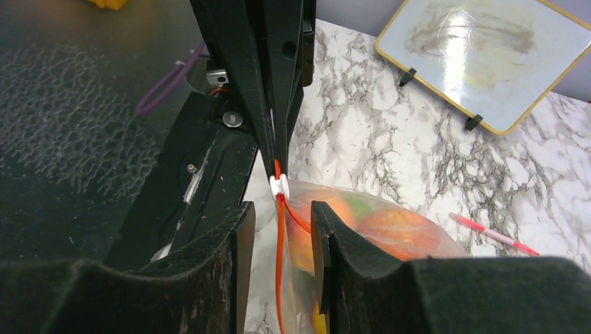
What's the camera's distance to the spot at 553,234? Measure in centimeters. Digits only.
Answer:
48.1
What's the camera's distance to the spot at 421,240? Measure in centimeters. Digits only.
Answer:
23.0
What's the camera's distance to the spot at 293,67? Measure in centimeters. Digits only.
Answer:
17.0
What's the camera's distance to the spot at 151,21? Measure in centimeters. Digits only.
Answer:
53.9
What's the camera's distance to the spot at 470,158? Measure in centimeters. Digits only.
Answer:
52.8
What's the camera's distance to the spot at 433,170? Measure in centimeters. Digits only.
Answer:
49.7
